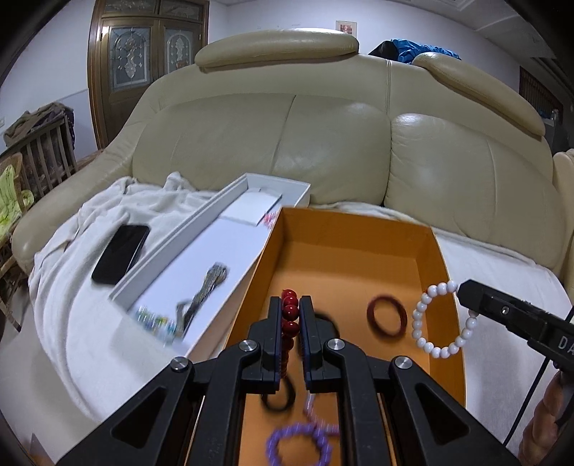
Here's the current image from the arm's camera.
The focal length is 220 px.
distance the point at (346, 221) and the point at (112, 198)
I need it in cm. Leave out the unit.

58.6

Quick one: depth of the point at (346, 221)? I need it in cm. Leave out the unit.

27.2

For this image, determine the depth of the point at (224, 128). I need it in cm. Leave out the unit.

45.1

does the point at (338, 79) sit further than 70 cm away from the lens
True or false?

false

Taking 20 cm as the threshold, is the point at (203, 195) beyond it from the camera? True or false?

true

